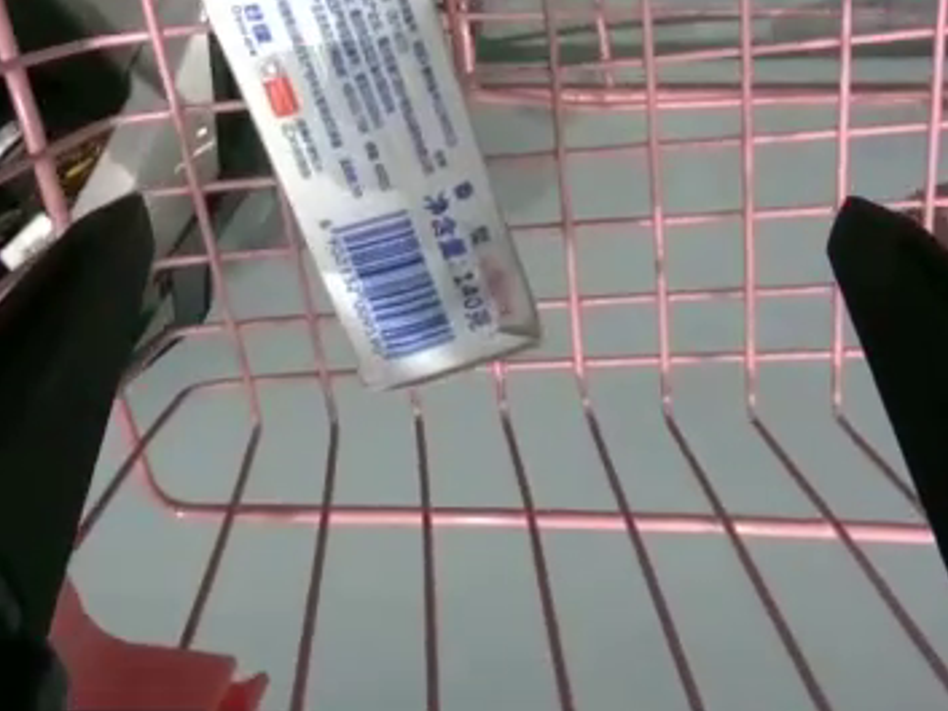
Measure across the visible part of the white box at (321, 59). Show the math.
Actual size ≈ 4.1 cm
Edges: (242, 94), (434, 11)
Size in pixels = √((434 - 242)² + (94 - 11)²) = 209 px
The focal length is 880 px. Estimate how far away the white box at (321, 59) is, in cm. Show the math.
Distance from the camera = focal length × actual size / size in pixels = 880 × 4.1 / 209 = 17.3 cm
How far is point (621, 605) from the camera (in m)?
1.059
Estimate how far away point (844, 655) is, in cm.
105.3
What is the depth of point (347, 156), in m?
0.175
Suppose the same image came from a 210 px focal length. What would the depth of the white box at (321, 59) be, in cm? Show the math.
Distance from the camera = focal length × actual size / size in pixels = 210 × 4.1 / 209 = 4.1 cm
